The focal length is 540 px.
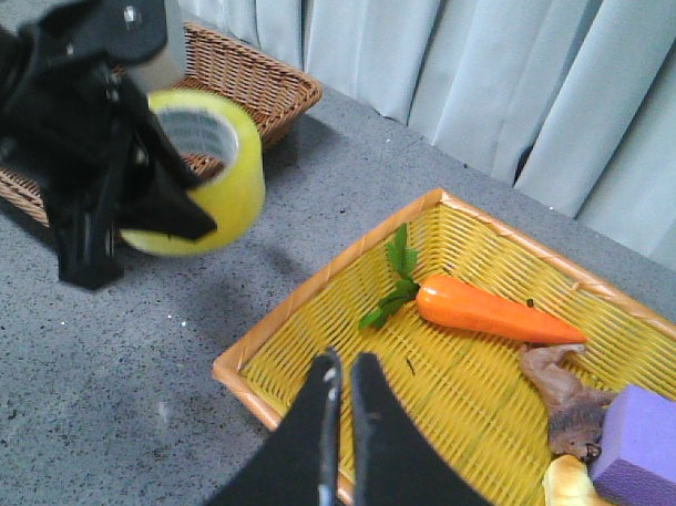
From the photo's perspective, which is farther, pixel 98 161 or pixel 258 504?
pixel 98 161

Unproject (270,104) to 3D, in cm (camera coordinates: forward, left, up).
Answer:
(65.3, 8.1, 17.9)

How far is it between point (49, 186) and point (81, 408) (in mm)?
193

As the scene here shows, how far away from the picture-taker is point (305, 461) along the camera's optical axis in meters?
0.075

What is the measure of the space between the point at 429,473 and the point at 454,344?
402 mm

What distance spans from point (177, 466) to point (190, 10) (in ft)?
2.386

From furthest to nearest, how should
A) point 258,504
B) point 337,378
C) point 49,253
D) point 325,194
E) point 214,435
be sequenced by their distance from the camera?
1. point 325,194
2. point 49,253
3. point 214,435
4. point 337,378
5. point 258,504

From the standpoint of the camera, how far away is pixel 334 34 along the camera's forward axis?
69.9 centimetres

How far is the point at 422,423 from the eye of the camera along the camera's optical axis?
406 millimetres

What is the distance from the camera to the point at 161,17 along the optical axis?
0.741 feet

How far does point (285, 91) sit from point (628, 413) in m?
0.477

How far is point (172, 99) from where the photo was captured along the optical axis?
0.361m

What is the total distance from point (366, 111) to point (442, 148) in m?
0.119

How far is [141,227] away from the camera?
312mm

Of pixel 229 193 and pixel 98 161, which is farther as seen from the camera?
pixel 229 193

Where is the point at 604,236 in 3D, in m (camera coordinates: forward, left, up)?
(0.608, -0.298, 0.019)

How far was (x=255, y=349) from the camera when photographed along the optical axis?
370 millimetres

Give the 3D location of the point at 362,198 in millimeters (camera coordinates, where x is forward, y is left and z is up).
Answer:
(595, -27, 60)

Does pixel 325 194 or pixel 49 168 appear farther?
pixel 325 194

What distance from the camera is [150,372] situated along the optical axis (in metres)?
0.413

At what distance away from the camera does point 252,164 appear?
347 mm

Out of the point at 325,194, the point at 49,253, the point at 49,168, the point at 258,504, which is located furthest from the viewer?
the point at 325,194

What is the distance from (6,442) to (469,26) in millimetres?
572
